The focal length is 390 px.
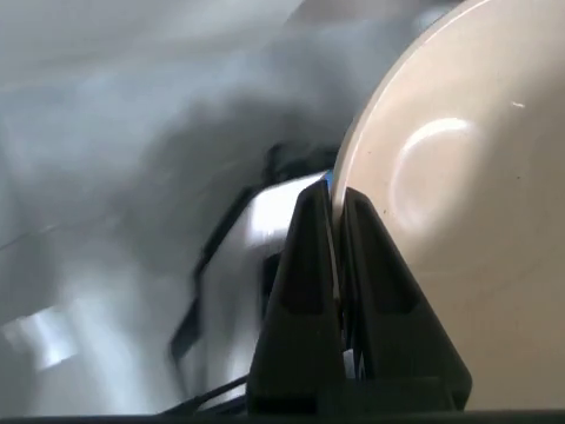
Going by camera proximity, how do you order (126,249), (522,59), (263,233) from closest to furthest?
(522,59) → (263,233) → (126,249)

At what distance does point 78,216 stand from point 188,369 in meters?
0.342

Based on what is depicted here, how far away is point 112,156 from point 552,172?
2.281 feet

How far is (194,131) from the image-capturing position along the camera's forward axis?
0.729 metres

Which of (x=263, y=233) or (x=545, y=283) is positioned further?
(x=263, y=233)

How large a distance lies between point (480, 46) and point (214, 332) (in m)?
0.559

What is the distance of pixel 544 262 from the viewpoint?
0.152 m

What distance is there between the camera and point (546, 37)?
0.409 ft

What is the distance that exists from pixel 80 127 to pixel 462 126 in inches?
26.90

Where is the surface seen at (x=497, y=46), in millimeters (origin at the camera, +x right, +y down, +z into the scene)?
(74, -57, 128)

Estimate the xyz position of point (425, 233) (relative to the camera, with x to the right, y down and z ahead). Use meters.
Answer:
(0.061, 0.009, 0.158)

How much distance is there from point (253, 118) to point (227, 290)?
346 mm

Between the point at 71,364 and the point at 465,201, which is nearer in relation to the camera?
the point at 465,201

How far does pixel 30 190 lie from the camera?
678mm

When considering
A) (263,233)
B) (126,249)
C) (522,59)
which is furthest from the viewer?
(126,249)

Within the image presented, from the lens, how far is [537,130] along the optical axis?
14.7 cm

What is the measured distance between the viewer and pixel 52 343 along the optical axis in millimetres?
628

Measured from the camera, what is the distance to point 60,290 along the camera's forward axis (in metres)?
0.712

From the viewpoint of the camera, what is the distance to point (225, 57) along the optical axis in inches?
28.27

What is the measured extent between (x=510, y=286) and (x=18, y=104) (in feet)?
2.463

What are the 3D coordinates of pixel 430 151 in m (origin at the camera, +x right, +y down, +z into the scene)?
(0.061, -0.025, 0.153)

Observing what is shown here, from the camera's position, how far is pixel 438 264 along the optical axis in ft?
0.521

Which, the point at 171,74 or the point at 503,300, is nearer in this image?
the point at 503,300
